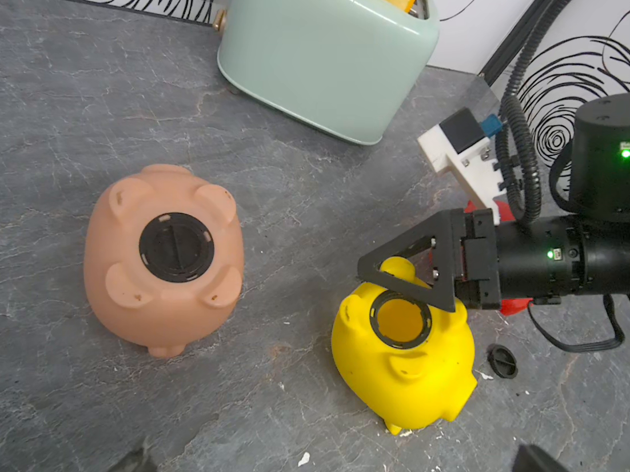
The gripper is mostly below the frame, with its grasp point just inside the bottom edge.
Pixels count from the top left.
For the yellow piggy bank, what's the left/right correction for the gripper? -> Right: 5.3 cm
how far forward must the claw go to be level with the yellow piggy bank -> Approximately 16.2 cm
